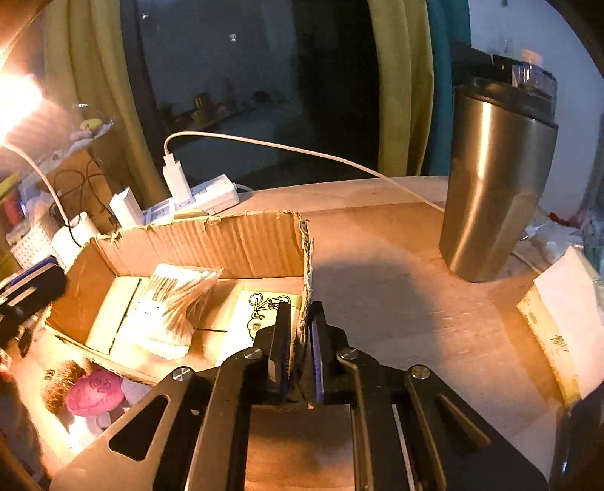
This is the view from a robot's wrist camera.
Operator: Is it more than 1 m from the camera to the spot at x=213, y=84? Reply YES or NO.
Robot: NO.
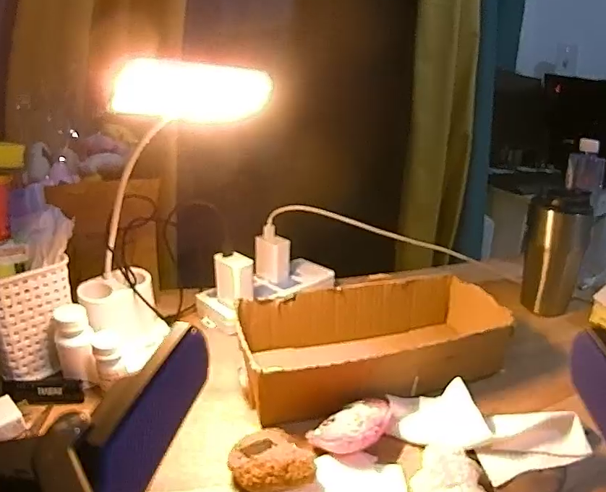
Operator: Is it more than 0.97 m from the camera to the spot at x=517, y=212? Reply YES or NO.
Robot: YES.
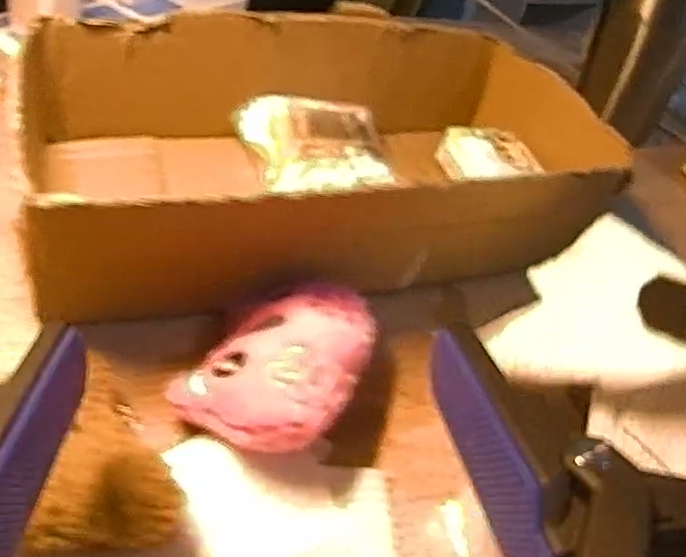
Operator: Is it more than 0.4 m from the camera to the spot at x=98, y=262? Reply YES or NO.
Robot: NO.
